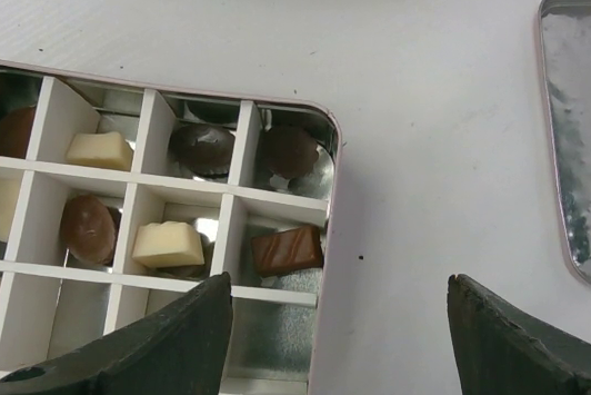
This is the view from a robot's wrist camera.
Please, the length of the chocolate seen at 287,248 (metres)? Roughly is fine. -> Approximately 0.03 m.
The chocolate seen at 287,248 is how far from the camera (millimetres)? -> Close to 240 mm.
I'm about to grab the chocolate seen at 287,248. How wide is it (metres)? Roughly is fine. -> 0.02 m, roughly.
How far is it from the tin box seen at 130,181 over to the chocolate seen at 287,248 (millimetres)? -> 78 mm
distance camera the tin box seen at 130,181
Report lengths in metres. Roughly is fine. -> It's roughly 0.21 m from the lens.
